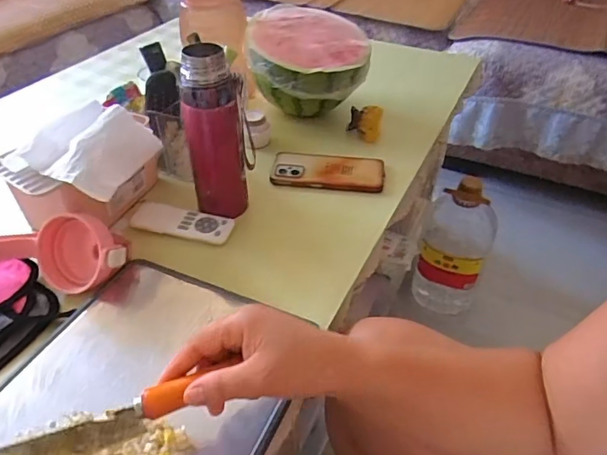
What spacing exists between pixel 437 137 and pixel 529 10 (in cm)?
90.5

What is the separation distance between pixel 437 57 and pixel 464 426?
2.817 ft

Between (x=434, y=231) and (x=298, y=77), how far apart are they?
1.857 ft

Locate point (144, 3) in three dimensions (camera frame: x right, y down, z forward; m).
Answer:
(-0.545, -0.764, 1.604)

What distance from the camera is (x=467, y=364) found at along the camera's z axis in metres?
0.378

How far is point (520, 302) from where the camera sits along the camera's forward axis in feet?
4.880

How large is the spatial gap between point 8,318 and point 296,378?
0.327 metres

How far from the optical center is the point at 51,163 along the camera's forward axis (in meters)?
0.526

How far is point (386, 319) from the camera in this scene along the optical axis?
50.3 centimetres

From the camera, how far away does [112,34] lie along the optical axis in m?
1.457

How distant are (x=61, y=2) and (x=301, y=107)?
4.003 feet

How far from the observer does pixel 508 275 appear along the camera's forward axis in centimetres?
148.0

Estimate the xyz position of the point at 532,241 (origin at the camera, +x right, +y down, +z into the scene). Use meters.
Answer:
(0.706, 0.043, 1.454)

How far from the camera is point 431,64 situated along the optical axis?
0.989 metres

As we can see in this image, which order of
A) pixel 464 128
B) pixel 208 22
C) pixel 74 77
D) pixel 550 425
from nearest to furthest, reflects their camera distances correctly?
pixel 550 425, pixel 208 22, pixel 74 77, pixel 464 128

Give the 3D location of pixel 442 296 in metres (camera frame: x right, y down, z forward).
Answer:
(0.319, 0.158, 1.086)

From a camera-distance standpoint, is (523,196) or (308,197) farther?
(523,196)

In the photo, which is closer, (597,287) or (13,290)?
(13,290)

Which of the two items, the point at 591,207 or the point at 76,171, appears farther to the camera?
the point at 591,207

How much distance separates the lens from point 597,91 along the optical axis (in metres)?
1.168

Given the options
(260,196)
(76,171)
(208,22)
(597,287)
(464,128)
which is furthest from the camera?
(597,287)

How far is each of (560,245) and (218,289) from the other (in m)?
1.269

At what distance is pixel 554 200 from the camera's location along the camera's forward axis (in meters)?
1.422
